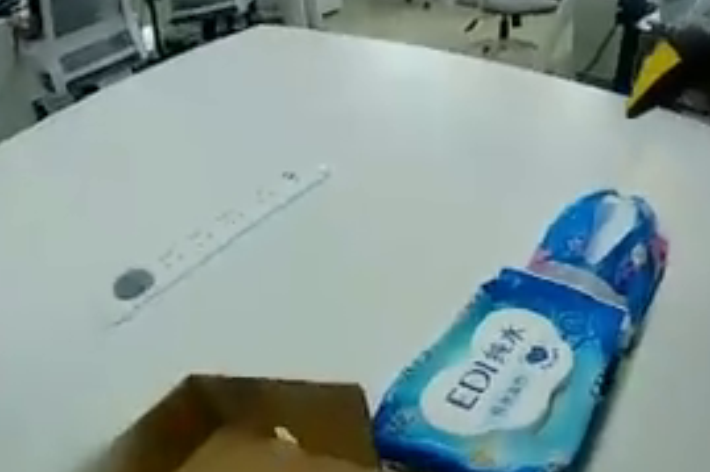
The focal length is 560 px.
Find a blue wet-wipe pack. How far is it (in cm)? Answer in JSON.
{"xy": [486, 415], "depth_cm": 31.2}
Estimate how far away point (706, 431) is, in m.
0.345
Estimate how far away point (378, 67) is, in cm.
86.9
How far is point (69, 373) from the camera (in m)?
0.377
